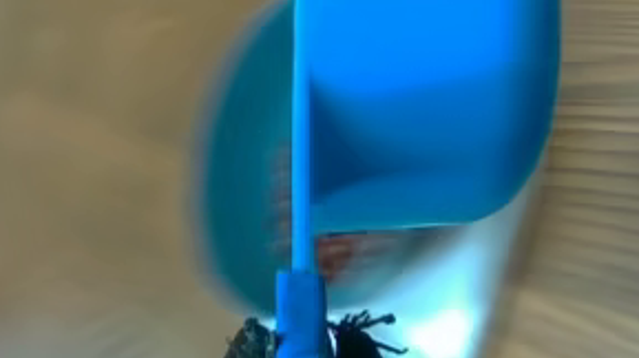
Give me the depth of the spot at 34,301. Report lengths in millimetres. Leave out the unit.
776
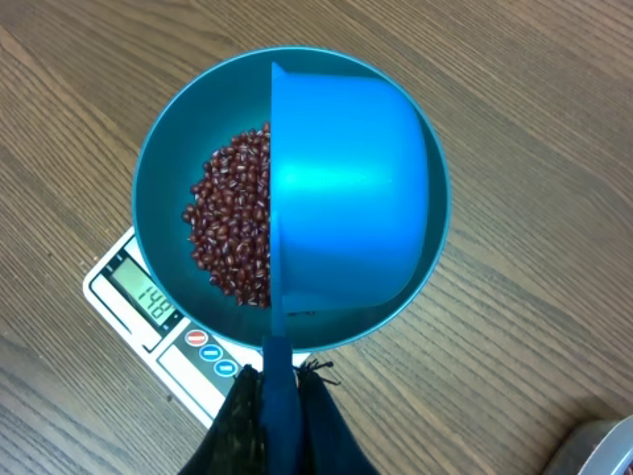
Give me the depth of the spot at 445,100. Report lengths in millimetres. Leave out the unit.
350
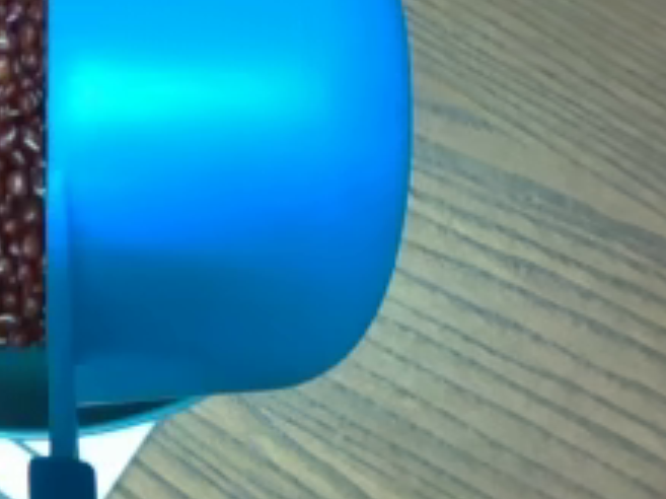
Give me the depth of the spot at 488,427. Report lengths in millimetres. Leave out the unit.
330
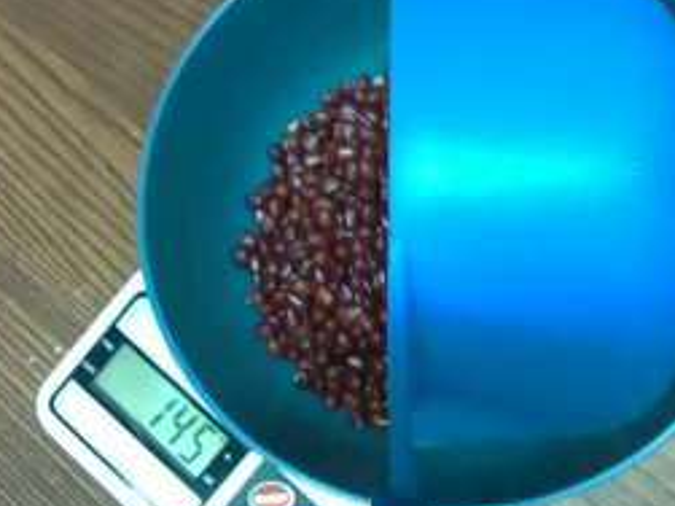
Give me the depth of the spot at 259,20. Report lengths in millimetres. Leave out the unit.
261
